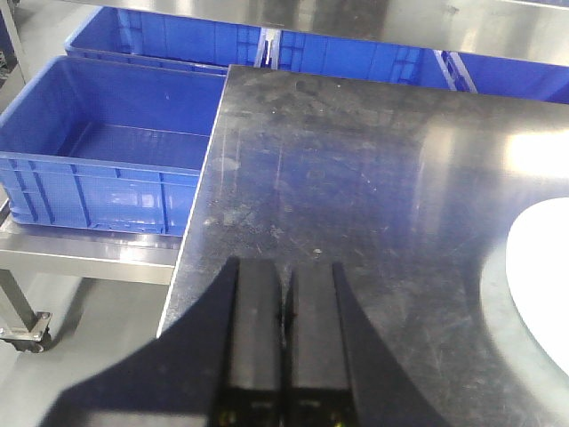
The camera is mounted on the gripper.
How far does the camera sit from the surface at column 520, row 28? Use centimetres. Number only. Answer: 45.0
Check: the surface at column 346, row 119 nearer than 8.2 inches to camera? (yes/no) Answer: no
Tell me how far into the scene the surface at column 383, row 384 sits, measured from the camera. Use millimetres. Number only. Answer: 73
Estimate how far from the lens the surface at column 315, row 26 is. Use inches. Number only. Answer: 18.2
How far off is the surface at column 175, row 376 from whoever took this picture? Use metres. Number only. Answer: 0.068
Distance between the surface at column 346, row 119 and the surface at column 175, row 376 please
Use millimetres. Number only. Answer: 398
